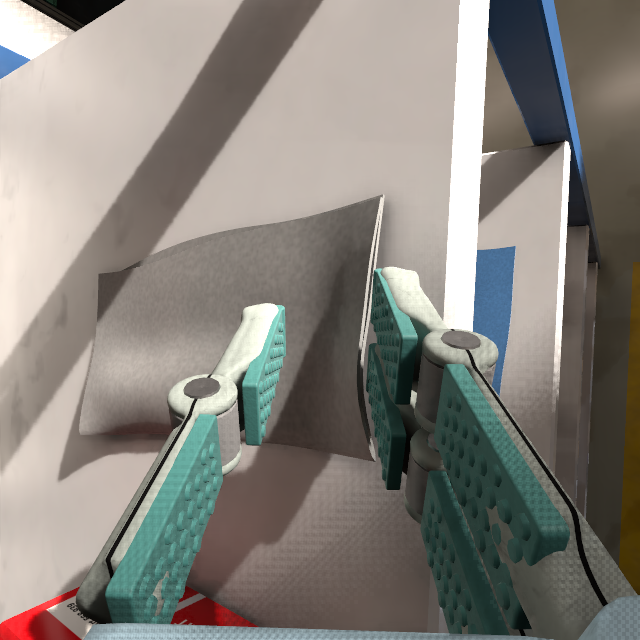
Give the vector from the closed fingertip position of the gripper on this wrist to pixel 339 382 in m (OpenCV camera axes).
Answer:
(0.005, 0.012, 0.035)

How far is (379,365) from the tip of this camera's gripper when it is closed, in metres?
0.017

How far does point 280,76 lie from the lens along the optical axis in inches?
7.95

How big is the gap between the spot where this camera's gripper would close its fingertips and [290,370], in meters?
0.061

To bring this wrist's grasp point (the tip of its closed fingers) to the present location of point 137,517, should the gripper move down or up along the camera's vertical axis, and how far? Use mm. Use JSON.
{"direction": "down", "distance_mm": 18}

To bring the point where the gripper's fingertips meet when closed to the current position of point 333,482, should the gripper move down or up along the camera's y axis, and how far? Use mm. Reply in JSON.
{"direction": "down", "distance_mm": 54}

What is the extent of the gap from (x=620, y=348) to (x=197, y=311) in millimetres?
1296

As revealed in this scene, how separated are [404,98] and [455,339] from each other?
0.384 feet

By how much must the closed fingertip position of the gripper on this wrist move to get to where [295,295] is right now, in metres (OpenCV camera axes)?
(-0.013, -0.021, 0.058)

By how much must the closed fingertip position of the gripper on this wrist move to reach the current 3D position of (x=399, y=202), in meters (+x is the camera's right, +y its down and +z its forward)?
(0.028, -0.055, 0.036)

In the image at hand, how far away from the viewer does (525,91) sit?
0.360 m

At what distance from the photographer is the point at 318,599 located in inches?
7.02

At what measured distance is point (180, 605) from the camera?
0.665ft

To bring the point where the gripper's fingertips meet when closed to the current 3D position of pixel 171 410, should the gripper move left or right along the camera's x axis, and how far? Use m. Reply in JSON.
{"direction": "left", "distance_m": 0.033}

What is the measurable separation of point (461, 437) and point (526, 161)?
467mm

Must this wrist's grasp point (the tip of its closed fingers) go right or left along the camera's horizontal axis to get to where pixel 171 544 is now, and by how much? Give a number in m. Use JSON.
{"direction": "left", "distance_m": 0.025}

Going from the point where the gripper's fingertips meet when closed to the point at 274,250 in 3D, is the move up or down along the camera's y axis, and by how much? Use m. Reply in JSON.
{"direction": "up", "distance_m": 0.042}

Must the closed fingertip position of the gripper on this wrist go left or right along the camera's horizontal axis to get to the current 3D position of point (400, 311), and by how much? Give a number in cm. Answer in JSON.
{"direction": "right", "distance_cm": 1.7}

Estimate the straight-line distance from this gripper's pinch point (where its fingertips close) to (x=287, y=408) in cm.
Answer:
6.6

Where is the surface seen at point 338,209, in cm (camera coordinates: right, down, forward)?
(0.7, -4.5, 17.9)
